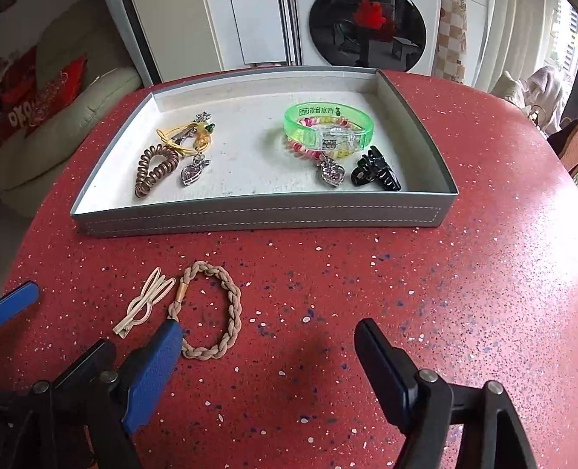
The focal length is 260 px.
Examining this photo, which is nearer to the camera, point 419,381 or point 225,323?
point 419,381

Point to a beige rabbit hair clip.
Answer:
[144, 302]

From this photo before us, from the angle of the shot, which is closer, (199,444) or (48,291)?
(199,444)

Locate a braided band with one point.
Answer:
(210, 310)

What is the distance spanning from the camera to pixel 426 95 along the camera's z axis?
28.6 centimetres

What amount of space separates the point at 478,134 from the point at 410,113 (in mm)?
129

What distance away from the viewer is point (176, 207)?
15.2 centimetres

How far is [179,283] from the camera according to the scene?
5.90 inches

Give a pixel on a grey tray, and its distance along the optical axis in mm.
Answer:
(257, 218), 164 mm

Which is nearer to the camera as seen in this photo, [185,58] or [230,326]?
[230,326]

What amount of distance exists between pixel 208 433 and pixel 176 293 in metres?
0.086

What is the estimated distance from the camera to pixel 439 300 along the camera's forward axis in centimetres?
14.1

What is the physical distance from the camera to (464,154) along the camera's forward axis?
21.7 centimetres

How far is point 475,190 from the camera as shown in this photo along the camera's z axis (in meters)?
0.190

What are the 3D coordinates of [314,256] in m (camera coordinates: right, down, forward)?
(0.016, 0.014, 0.163)

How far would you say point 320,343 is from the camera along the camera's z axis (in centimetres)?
13.3

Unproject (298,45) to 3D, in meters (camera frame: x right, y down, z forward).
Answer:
(0.057, -0.791, 0.889)

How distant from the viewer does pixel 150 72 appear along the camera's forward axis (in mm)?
771

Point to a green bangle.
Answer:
(329, 127)

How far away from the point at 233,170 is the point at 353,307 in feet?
0.462

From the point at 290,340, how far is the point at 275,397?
0.108 feet
